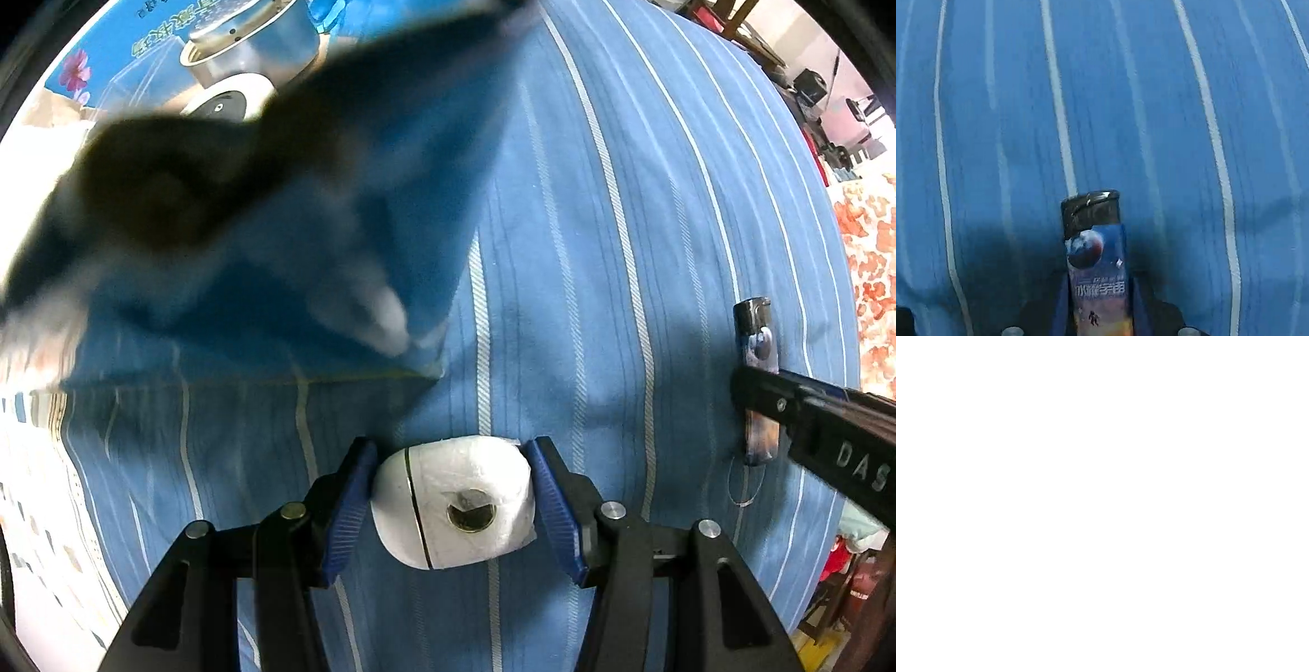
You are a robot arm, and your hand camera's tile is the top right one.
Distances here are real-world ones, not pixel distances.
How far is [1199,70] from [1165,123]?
3.2 centimetres

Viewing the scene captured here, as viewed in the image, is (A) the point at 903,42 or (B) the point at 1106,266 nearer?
(B) the point at 1106,266

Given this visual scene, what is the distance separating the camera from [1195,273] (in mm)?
115

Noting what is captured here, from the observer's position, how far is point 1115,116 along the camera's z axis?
12.5cm

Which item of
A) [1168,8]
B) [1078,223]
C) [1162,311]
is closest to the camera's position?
[1162,311]

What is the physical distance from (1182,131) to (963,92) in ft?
0.351

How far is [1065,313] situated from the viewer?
0.300ft

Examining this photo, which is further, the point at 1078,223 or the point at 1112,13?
the point at 1112,13

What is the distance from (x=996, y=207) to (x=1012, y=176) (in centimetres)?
1.7

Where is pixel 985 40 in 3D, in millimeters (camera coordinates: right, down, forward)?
(-61, -70, 134)

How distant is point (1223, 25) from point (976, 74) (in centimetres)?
12.7

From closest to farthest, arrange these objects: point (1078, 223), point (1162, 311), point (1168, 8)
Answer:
point (1162, 311) < point (1078, 223) < point (1168, 8)

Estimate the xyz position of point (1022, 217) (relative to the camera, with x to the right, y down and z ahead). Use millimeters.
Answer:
(-35, 22, 123)

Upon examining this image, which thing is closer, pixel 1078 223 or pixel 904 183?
pixel 1078 223

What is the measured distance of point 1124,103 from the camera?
12.5 centimetres

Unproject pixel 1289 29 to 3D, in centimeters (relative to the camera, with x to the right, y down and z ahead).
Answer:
(10.3, -8.1, 12.3)

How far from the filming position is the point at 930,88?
0.134 meters

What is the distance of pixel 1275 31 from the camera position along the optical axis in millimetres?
123

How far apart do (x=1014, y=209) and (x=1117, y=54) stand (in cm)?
8.5

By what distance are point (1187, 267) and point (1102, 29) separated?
0.117 m

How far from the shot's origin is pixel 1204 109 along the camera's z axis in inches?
4.81

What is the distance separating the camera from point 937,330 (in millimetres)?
120

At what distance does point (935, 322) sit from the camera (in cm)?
12.0
